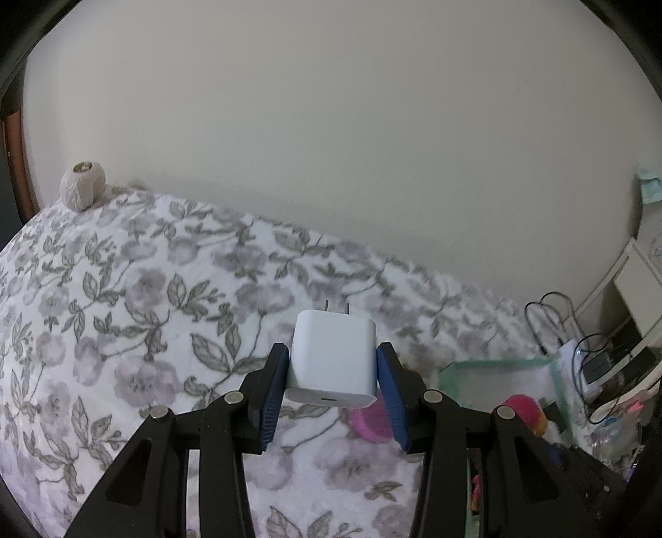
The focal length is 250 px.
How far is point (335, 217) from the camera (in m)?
0.409
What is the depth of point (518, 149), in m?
0.268
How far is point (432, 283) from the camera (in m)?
0.373
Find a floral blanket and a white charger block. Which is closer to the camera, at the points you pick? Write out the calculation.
Floral blanket: pixel (143, 299), depth ≈ 24.1 cm
White charger block: pixel (334, 348), depth ≈ 11.8 cm
Depths: 11.8 < 24.1
Closer: white charger block
